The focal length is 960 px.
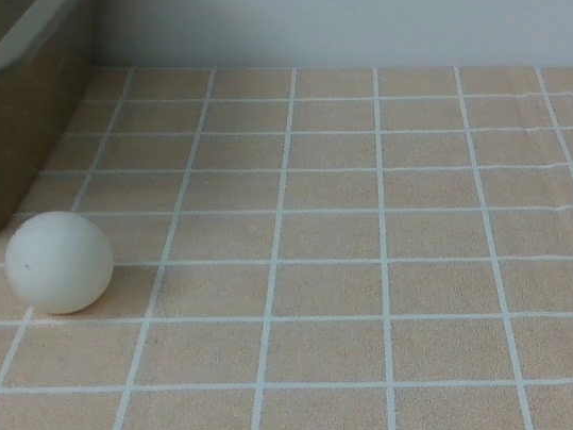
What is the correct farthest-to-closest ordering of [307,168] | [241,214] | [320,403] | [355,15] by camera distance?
[355,15] > [307,168] > [241,214] > [320,403]

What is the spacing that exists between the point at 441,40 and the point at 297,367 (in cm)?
28.5

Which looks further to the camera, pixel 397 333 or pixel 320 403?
pixel 397 333

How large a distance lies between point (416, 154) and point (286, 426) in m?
0.201

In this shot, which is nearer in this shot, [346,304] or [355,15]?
[346,304]

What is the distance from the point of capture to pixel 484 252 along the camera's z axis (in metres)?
0.416

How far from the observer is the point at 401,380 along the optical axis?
350mm

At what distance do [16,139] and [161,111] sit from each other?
5.02 inches

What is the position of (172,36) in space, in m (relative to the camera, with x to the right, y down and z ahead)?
(-0.067, -0.106, 0.594)

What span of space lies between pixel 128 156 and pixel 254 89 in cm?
9.8

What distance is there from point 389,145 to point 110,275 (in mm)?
178

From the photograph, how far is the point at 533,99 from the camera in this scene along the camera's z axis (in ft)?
1.772

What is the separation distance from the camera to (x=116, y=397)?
0.352 metres

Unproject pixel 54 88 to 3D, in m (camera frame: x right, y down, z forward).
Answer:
(-0.113, -0.061, 0.491)

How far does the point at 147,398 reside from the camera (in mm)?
351

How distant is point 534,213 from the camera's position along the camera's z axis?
0.441 meters

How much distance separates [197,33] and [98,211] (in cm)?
17.2

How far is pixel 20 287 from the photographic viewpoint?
1.249ft

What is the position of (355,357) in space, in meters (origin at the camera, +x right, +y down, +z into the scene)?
(0.026, 0.054, 0.362)

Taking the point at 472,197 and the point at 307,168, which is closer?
the point at 472,197

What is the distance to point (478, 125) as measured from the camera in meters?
0.517

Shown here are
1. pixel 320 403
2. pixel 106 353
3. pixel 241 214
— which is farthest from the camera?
pixel 241 214

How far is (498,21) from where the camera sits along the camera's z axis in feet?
1.863
